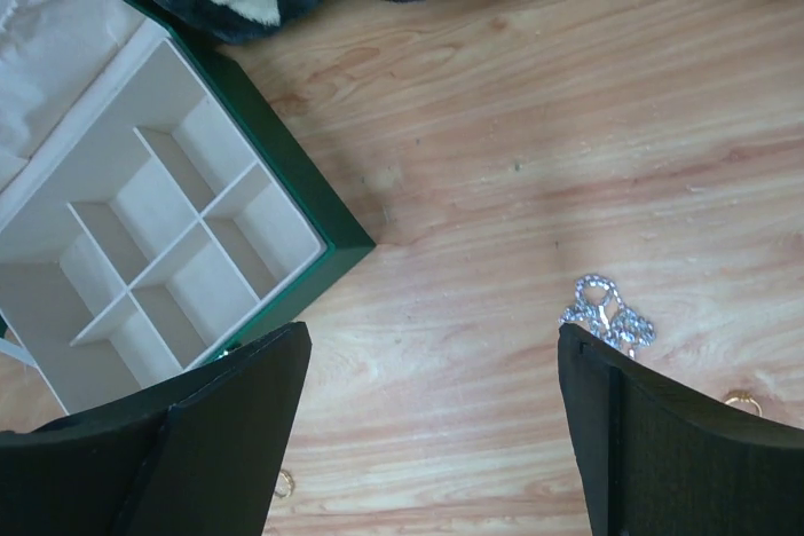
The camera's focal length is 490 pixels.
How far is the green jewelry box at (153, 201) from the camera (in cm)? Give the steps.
True span ≈ 23.6 cm
Opposite edges: (3, 317), (273, 111)
Apparent span = sqrt((273 - 3)^2 + (317 - 111)^2) = 340 px
Depth = focal length * true span / apparent span = 490 * 23.6 / 340 = 34.0 cm
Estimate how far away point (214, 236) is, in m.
0.324
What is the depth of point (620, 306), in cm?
29.7
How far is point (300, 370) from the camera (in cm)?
14.4
